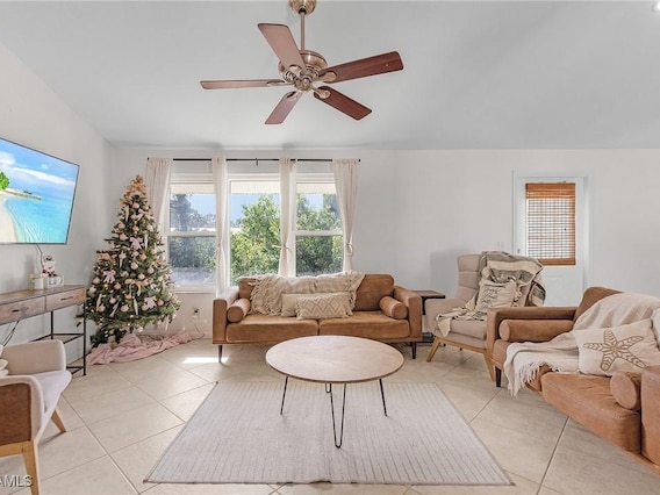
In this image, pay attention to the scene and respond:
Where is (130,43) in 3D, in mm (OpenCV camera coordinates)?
(-1574, -1609, 2446)

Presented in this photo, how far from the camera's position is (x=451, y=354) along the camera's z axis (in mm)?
3456

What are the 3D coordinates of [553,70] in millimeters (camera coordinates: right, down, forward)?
(2015, -1600, 2874)

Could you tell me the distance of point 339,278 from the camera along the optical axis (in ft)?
12.4

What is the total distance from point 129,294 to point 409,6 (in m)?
3.70

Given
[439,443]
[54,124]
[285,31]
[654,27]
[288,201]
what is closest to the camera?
[285,31]

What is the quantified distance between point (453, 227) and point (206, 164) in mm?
3430

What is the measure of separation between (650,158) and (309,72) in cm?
500

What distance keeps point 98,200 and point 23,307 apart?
1977 mm

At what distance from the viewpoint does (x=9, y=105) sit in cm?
250

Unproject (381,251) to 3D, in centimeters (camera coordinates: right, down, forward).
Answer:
(69, 5, 425)

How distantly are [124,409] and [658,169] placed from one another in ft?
21.6

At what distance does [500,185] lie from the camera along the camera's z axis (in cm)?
427

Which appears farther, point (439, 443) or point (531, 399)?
point (531, 399)

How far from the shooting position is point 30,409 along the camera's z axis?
1.46 m

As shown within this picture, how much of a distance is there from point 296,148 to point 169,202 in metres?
1.86

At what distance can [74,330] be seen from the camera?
3.37 m

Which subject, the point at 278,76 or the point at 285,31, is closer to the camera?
the point at 285,31

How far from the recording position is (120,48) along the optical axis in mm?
2487

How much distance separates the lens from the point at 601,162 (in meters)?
4.24

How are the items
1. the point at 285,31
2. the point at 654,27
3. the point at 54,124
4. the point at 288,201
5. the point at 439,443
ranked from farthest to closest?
the point at 288,201 > the point at 54,124 > the point at 654,27 > the point at 439,443 > the point at 285,31

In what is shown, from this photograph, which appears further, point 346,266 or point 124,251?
point 346,266

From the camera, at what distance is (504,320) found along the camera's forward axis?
260 centimetres
